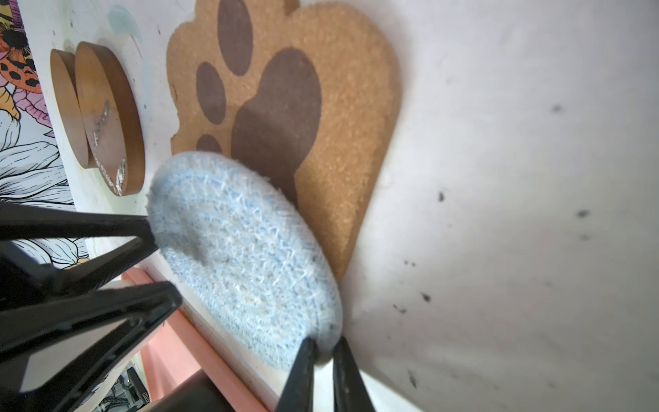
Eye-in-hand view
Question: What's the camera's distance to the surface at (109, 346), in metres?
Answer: I'd say 0.094 metres.

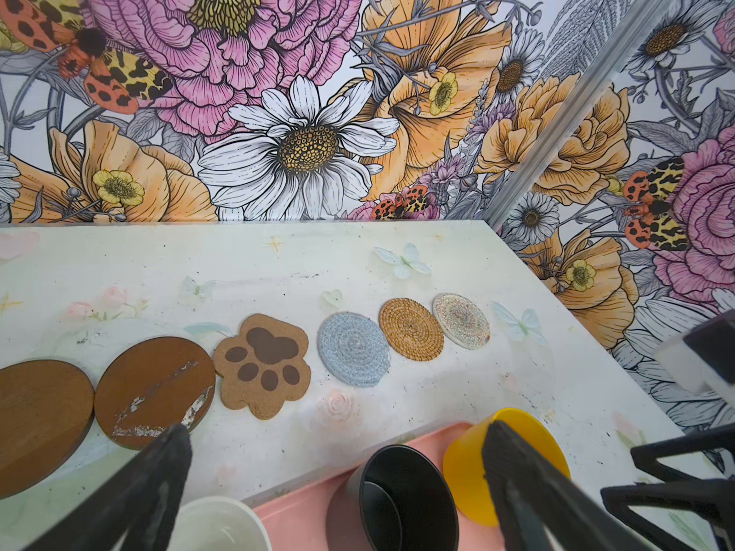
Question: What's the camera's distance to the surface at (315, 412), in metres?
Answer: I'd say 0.361 metres.

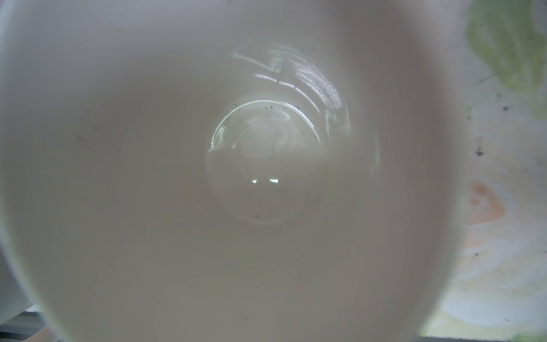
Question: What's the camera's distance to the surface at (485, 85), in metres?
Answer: I'd say 0.095 metres.

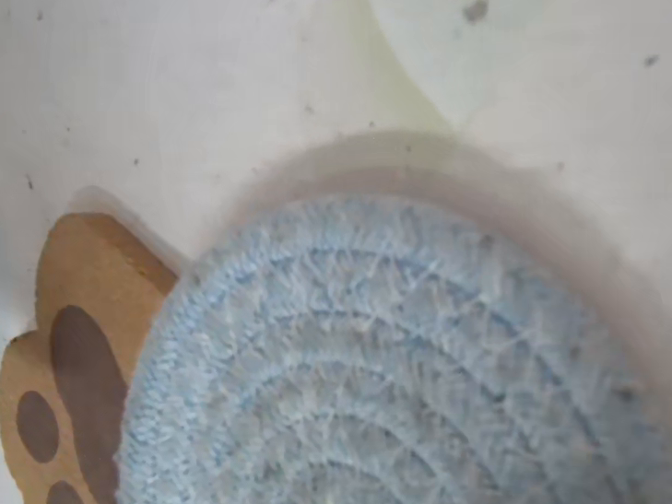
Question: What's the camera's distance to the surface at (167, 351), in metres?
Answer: I'd say 0.125 metres.

